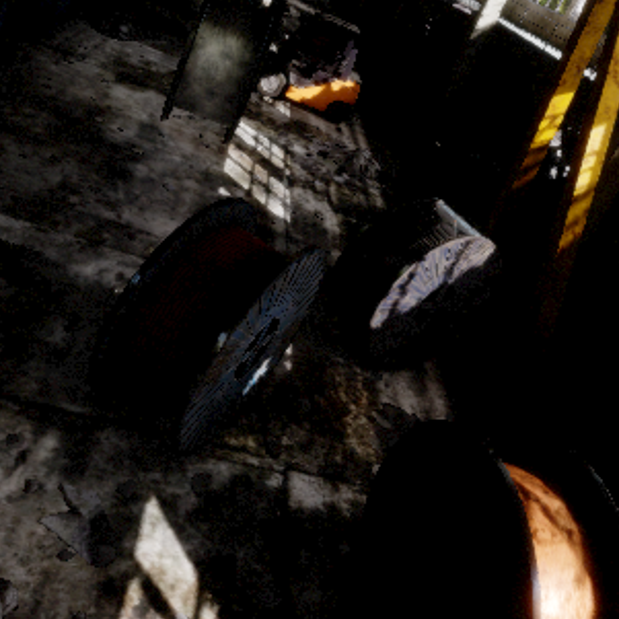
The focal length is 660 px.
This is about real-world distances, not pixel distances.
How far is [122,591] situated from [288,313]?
2452 mm

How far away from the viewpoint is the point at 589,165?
27.6ft

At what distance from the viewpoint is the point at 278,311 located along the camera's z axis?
601cm

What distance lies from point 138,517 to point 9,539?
2.91 feet

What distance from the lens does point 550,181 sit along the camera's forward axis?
16.5m

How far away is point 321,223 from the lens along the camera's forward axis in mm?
11353

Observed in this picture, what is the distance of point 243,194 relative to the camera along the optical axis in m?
11.1

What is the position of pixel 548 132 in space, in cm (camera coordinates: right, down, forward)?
(387, -286, 986)

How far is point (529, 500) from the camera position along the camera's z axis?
4.54 m

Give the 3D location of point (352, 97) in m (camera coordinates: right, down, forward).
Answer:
(1.14, -5.48, 16.16)

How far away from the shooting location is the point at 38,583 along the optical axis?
5.08 m

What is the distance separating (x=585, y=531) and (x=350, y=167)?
10.3m

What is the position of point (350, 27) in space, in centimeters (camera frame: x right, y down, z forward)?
(105, -710, 1551)

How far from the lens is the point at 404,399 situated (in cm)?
822

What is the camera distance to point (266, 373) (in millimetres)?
6950

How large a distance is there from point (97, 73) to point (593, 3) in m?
9.27
